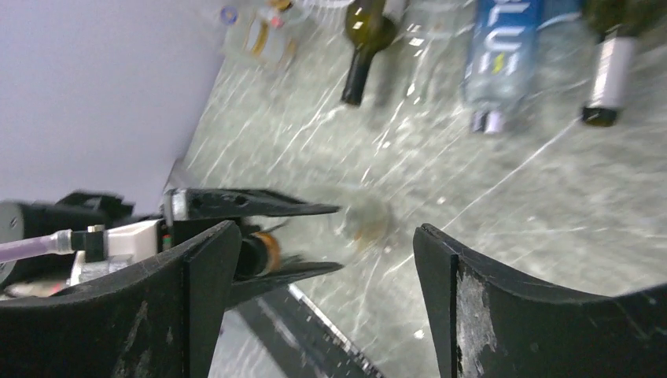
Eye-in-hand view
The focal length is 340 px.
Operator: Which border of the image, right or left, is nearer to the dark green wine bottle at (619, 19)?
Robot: right
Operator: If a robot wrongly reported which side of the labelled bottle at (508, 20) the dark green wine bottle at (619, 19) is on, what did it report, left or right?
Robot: left
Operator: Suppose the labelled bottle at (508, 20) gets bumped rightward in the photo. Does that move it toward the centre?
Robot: no
